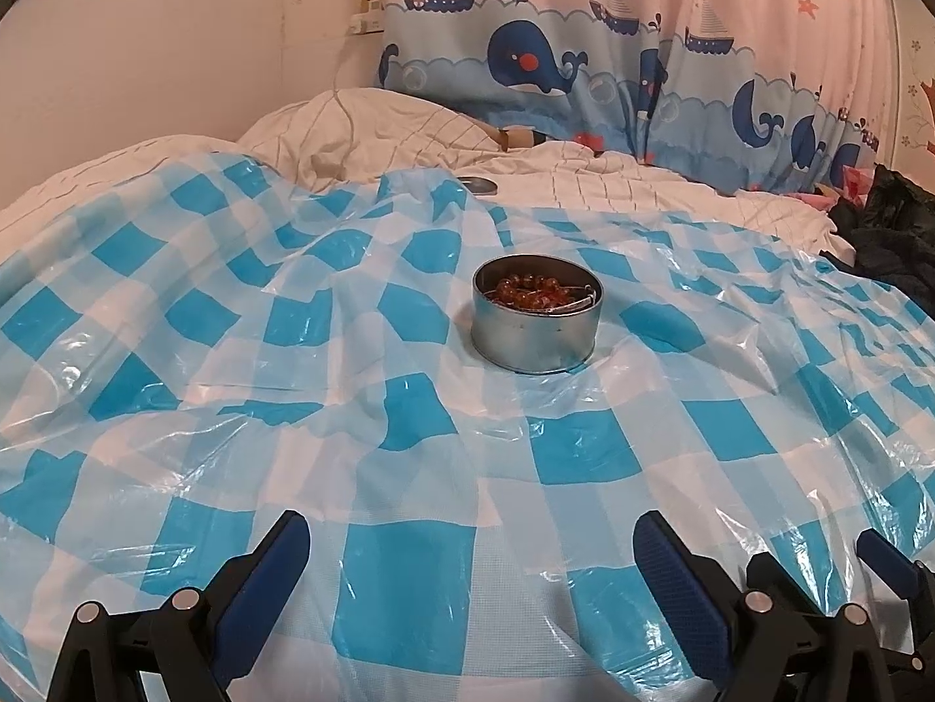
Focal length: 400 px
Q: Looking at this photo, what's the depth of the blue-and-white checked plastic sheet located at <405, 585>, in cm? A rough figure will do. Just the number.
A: 13
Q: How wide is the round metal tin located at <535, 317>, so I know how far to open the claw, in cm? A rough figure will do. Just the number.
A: 9
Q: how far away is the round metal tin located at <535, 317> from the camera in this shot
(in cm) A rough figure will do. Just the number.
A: 25
